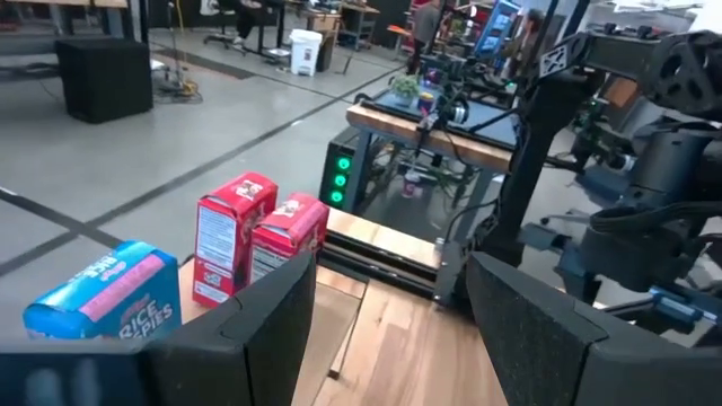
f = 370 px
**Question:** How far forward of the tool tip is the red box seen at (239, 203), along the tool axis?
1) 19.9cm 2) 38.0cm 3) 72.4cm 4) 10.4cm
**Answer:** 1

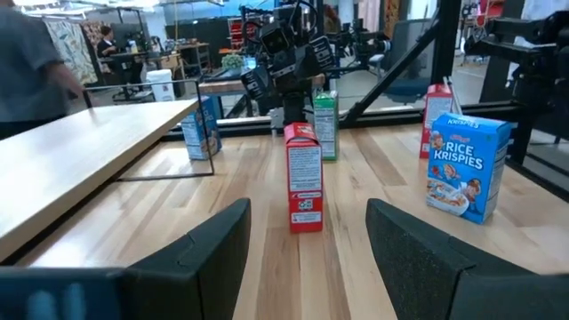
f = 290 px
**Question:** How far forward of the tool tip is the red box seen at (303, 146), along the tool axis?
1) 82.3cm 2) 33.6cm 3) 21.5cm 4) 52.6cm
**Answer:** 3

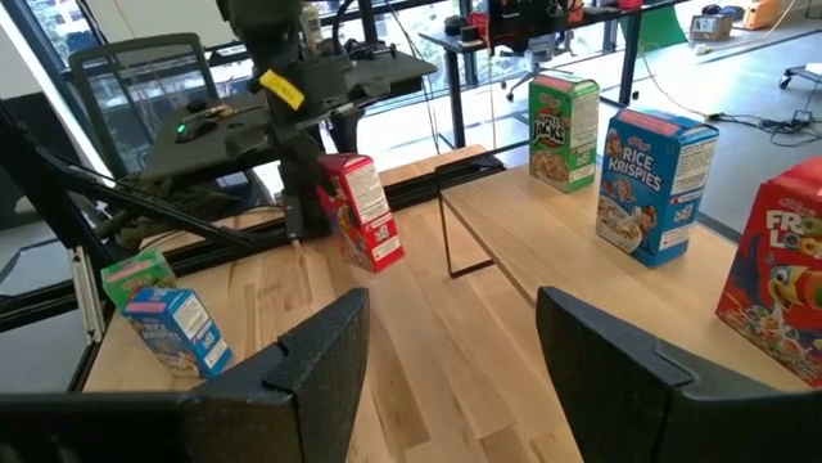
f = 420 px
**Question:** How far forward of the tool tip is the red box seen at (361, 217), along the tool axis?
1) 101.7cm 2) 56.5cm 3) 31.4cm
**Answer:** 3

